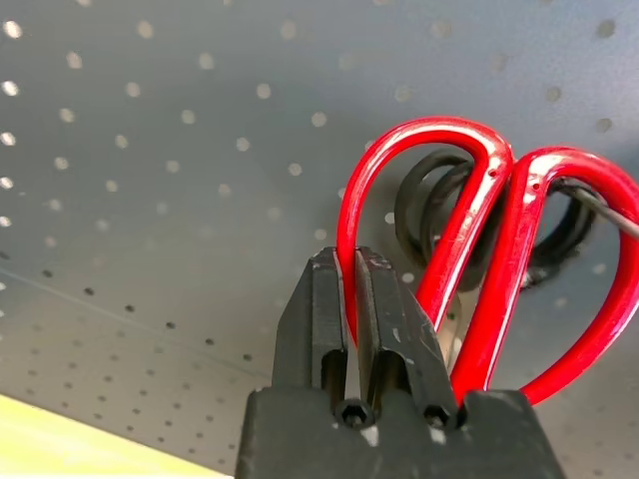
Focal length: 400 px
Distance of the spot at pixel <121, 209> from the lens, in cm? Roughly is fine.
19 cm.
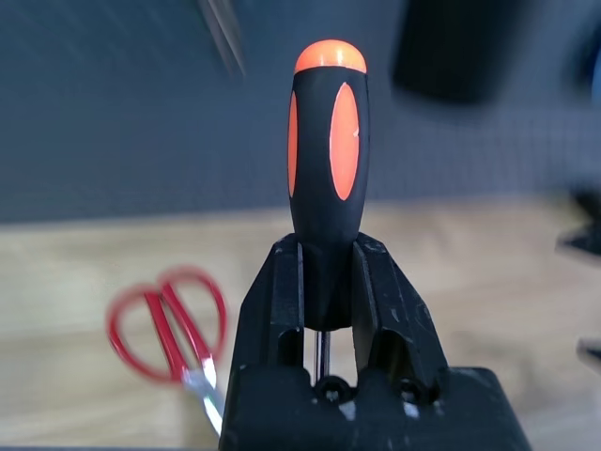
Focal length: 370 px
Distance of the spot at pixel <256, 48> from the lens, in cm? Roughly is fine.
24 cm.
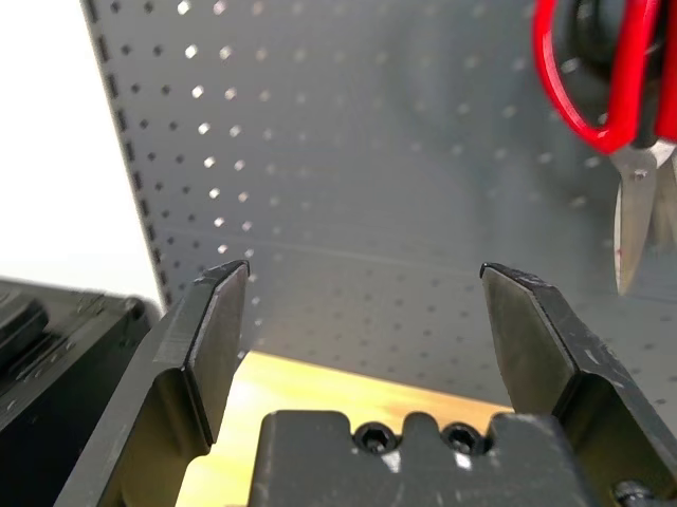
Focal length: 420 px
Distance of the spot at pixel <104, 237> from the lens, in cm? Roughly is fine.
57 cm.
